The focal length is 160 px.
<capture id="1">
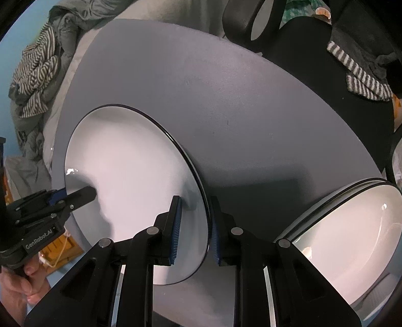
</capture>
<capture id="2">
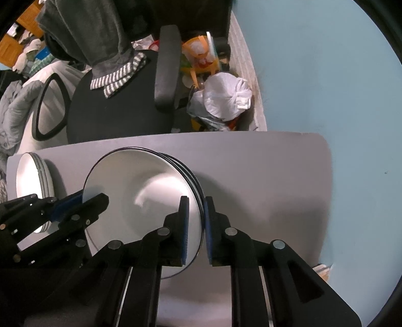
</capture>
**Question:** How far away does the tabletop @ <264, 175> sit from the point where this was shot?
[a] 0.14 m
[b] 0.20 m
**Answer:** [b]

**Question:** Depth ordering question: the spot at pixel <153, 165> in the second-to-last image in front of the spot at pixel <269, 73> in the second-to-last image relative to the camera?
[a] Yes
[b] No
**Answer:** [b]

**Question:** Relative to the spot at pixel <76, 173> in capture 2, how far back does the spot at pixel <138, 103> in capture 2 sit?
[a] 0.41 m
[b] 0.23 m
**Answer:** [b]

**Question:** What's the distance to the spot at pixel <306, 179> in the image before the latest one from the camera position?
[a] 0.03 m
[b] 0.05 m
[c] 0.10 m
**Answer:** [c]

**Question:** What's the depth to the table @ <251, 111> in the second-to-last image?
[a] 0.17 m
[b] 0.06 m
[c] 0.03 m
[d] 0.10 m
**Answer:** [d]

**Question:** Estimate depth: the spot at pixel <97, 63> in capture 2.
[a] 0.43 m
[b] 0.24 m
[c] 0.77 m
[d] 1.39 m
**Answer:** [a]

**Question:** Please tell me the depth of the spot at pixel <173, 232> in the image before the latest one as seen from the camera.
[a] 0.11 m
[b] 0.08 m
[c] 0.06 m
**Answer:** [b]

